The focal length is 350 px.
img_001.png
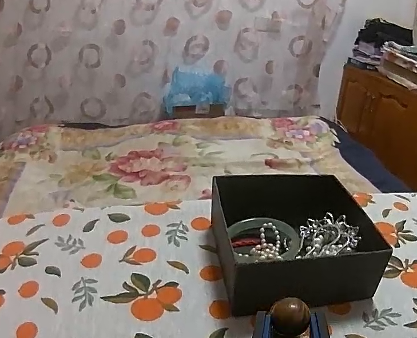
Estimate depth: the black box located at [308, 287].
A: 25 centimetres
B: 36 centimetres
A
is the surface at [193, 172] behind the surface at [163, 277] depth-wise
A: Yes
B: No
A
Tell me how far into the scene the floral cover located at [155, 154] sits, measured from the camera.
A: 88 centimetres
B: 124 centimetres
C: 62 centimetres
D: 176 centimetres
B
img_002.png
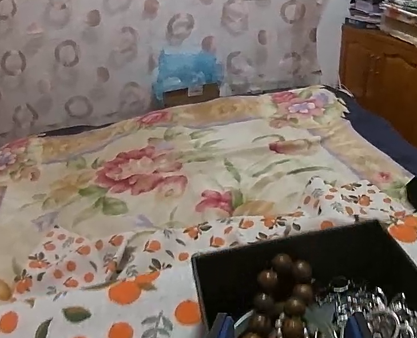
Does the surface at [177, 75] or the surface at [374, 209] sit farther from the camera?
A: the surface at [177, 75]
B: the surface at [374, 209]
A
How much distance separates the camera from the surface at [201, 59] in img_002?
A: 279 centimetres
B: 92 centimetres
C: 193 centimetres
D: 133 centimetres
C
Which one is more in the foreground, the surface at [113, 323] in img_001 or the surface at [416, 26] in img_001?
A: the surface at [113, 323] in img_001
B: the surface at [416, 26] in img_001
A
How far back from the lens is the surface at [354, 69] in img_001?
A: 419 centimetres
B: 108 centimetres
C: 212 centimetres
C
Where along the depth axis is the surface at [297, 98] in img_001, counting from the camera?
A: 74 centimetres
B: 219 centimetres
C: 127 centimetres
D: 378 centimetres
B
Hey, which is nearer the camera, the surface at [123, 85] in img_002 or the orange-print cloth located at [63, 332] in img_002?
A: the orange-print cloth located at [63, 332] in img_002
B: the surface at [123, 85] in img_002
A
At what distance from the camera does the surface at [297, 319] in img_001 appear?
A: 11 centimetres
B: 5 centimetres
A
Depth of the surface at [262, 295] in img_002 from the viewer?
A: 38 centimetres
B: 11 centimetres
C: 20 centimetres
C
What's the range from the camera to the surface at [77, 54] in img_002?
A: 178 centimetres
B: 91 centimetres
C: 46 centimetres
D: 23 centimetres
A
